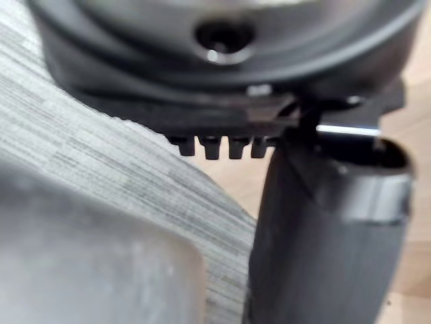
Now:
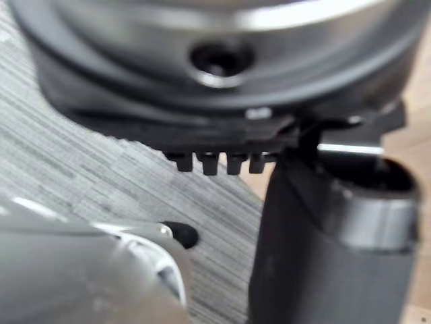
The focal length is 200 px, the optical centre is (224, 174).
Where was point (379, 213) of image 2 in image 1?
moved
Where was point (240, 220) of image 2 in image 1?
[209, 225]
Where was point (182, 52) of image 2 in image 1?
moved
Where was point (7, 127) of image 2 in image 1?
out of view
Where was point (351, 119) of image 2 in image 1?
moved
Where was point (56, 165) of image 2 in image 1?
out of view
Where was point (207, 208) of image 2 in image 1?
[172, 215]
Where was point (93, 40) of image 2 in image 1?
moved
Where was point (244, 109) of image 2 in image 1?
moved
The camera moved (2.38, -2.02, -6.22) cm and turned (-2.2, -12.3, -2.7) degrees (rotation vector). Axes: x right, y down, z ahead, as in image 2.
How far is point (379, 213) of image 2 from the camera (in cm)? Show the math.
Same point in image 1: it moved, so can't triangulate
Depth by eye ≈ 3.8 cm
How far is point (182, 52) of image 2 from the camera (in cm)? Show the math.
Same point in image 1: it moved, so can't triangulate
Depth by eye ≈ 3.8 cm
